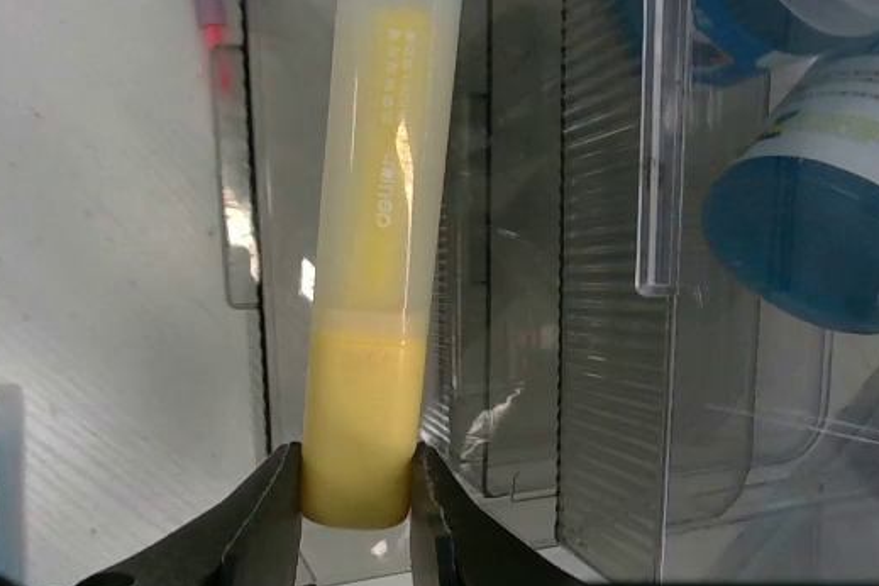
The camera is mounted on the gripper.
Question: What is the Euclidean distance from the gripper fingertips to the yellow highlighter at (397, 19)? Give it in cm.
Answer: That's about 8.9 cm.

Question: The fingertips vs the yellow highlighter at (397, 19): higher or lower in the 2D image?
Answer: The fingertips are lower in the 2D image.

